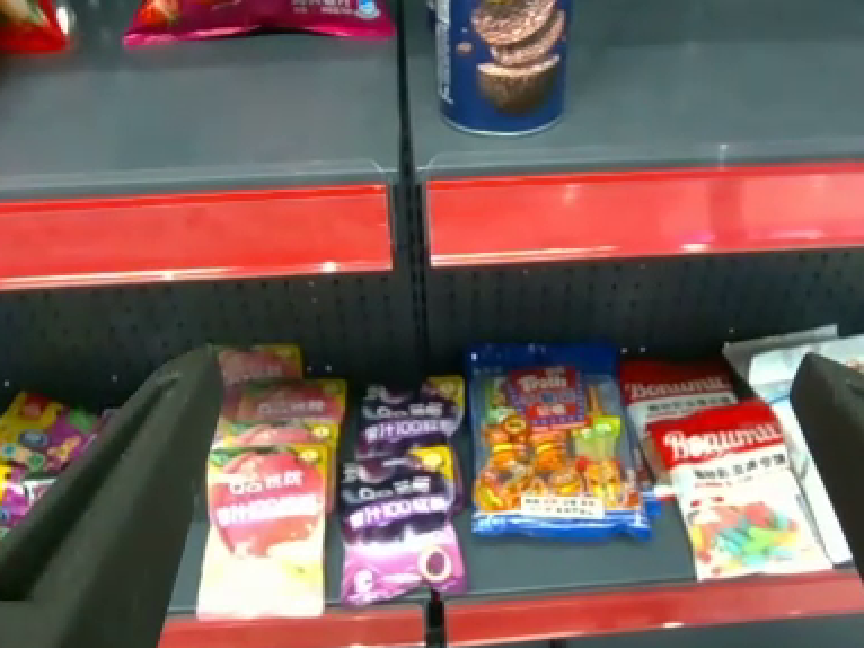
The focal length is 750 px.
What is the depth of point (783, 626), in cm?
107.8
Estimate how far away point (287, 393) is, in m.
0.793
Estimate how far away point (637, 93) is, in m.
0.405
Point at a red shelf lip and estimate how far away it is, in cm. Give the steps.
Pixel: (847, 204)
Opposite edges: (802, 164), (806, 250)
Apparent size = √((806 - 802)² + (250 - 164)²) = 86 px
Actual size ≈ 4.2 cm
Depth = focal length × actual size / apparent size = 750 × 4.2 / 86 = 36.6 cm
